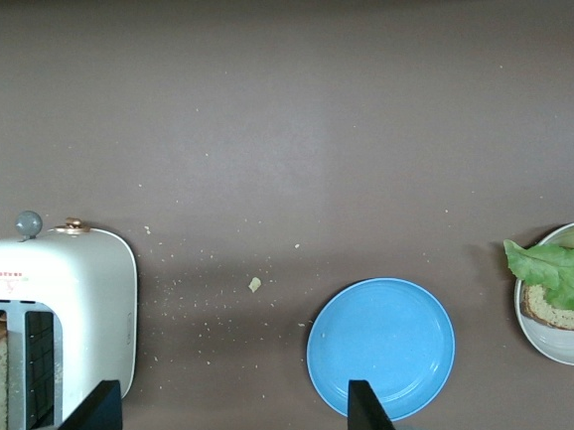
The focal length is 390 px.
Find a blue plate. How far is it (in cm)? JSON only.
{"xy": [383, 333], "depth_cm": 52.0}
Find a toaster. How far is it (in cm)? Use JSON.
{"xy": [62, 285], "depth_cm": 33.9}
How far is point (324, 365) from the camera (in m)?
0.52
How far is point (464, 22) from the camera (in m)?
0.49
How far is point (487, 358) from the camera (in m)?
0.54
